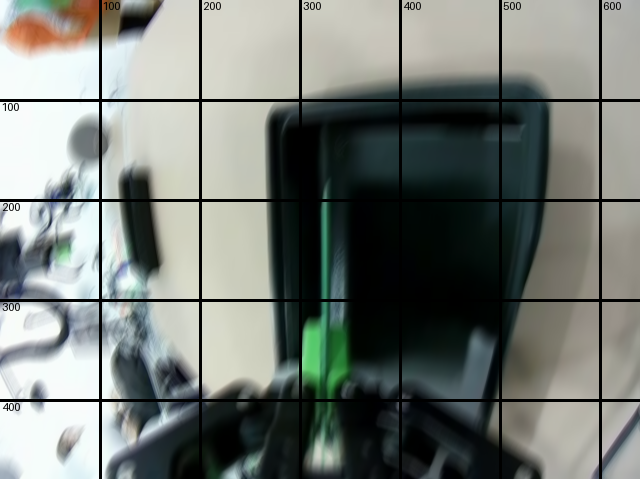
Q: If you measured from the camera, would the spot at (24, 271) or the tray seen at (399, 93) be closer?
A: tray seen at (399, 93)
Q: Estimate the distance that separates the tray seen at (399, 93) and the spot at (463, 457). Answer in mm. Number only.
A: 116
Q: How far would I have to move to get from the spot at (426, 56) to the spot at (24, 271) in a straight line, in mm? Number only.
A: 655
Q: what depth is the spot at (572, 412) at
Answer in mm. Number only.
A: 108
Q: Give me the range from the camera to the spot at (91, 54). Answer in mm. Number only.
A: 2356
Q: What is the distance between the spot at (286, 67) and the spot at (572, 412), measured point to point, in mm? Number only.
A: 241
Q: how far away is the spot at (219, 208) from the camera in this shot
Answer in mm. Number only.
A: 322
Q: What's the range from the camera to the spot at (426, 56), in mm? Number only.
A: 133
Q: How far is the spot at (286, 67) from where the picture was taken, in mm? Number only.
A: 206
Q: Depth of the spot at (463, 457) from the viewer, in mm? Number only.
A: 76
